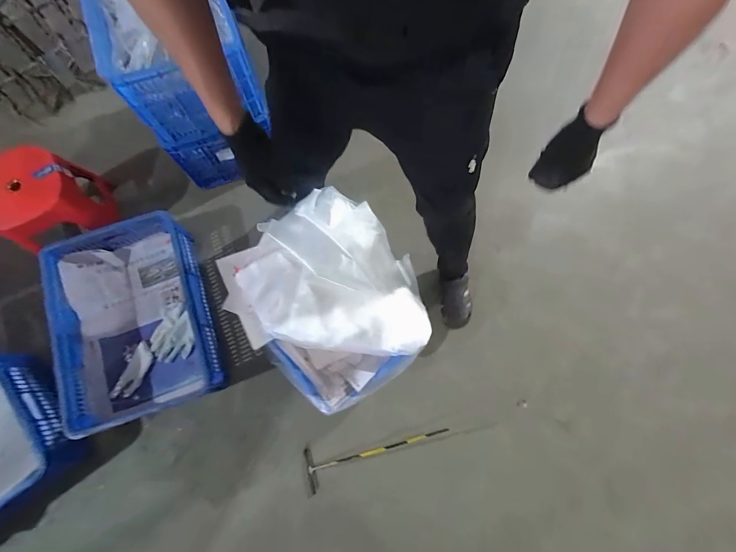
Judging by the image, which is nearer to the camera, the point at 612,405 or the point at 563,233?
the point at 612,405

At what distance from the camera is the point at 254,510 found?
1.049 m

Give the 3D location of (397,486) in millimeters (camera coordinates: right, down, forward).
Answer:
(131, 931, 1533)

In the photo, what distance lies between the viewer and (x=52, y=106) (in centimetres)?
139.5

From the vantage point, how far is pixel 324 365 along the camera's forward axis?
0.836 metres

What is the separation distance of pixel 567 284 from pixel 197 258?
1.580 metres

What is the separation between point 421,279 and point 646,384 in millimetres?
989

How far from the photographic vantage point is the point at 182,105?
95.0 centimetres

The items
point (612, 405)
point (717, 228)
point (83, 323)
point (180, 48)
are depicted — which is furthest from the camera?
point (717, 228)

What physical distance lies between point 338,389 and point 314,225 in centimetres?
40.9

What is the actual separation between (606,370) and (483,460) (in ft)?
2.050

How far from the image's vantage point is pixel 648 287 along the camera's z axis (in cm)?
147.5

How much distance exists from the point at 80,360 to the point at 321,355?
32.33 inches

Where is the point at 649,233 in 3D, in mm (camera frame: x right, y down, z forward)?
(1259, -192, 1547)

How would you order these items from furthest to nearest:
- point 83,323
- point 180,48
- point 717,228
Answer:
point 717,228
point 83,323
point 180,48

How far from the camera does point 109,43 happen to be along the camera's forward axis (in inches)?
35.01

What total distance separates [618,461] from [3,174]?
6.992 feet

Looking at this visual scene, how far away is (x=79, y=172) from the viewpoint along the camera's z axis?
4.144 feet

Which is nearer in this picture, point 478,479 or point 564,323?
point 478,479

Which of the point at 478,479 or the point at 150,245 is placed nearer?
the point at 150,245

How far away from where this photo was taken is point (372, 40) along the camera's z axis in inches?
14.93

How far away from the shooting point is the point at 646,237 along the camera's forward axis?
1.545 m

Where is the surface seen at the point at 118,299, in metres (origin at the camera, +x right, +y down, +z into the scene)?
(-0.872, 0.082, 1.212)
